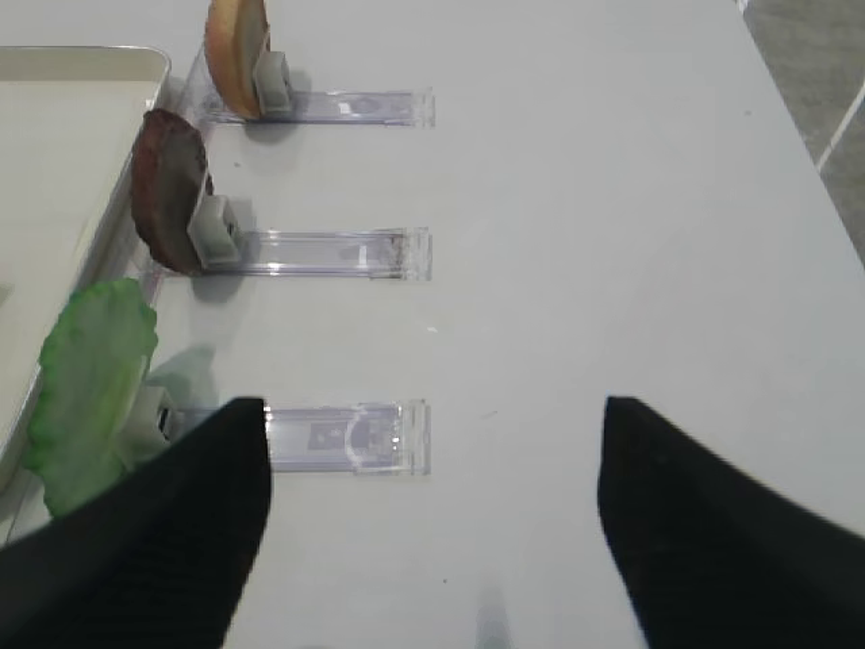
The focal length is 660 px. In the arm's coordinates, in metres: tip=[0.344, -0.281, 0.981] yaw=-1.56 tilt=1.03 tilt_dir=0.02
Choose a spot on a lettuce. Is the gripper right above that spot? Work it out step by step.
Lettuce: pixel (88, 386)
Spot straight below the gripper: below the image
Error right in the image: about -0.143 m
Error up in the image: about 0.086 m
Image right, in the arm's axes = (cos(yaw), sin(yaw)) = (cos(-1.56), sin(-1.56)) = (0.011, -1.000)
Image up, in the arm's axes = (-sin(yaw), cos(yaw)) = (1.000, 0.011)
Move = error right * image right + error up * image up = -0.143 * (0.011, -1.000) + 0.086 * (1.000, 0.011) = (0.084, 0.144) m
Goal = tip + move = (0.344, -0.281) + (0.084, 0.144) = (0.428, -0.137) m
Distance to move = sqrt(0.084^2 + 0.144^2) = 0.167 m
Lined up (within 0.02 m)? 0.167 >= 0.02, so no
